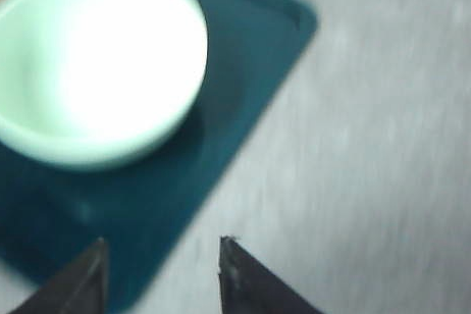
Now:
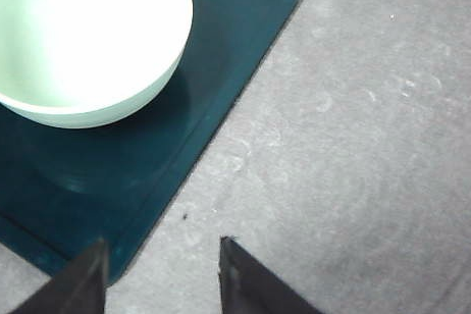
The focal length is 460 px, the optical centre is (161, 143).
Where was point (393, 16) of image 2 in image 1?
[413, 42]
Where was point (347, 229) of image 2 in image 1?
[365, 267]
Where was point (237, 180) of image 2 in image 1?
[251, 214]
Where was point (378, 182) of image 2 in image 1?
[398, 218]
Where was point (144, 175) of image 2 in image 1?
[157, 207]
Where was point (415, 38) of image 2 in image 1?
[436, 65]
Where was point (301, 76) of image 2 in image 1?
[318, 105]
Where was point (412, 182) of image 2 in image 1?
[433, 218]
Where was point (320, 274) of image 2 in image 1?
out of view
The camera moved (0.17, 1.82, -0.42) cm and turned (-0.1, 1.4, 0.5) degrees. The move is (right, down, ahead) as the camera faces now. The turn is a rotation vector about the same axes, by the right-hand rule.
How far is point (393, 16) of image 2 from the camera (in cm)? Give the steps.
In image 1: (413, 42)
Lens distortion: small
Without the rotation = (413, 42) rotated by (0.1, -1.4, -0.5) degrees = (398, 40)
Shift in y = 40 - 16 = 24 px
Pixels from centre = 40 - 143 = -103 px
Depth = (focal length · move down - pixels from centre · move ahead) / shift = (460 · 1.82 - (-103) · (-0.42)) / 24 = (837.2 - 43.26) / 24 = 793.94 / 24 = 33.1 cm
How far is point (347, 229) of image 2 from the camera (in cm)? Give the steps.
In image 1: (365, 267)
Lens distortion: small
Without the rotation = (365, 267) rotated by (0.1, -1.4, -0.5) degrees = (353, 263)
Shift in y = 263 - 229 = 34 px
Pixels from centre = 263 - 143 = 120 px
Depth = (focal length · move down - pixels from centre · move ahead) / shift = (460 · 1.82 - 120 · (-0.42)) / 34 = (837.2 - (-50.4)) / 34 = 887.6 / 34 = 26.1 cm
